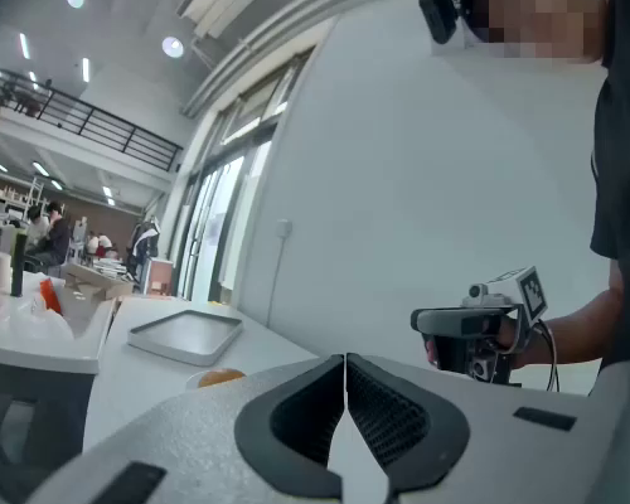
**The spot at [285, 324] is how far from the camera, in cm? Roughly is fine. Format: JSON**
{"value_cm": 91}

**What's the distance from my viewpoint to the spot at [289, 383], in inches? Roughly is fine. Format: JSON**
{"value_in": 3}

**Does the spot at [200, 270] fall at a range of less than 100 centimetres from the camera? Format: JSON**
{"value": false}

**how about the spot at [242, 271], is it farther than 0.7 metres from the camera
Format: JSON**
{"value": true}

